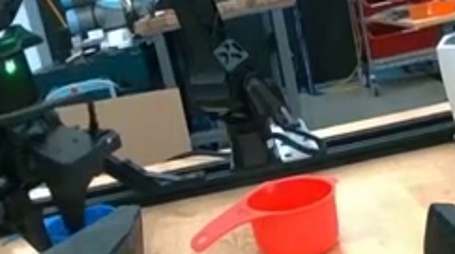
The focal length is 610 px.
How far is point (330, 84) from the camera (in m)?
4.364
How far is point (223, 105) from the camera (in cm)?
73.9
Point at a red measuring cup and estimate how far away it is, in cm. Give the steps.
Position in the image: (293, 241)
Opposite edges: (214, 218), (336, 218)
Apparent size = 336 - 214 = 122 px
Physical size ~ 10.8 cm
Depth = focal length * physical size / apparent size = 610 * 10.8 / 122 = 54.0 cm
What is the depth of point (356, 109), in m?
3.673
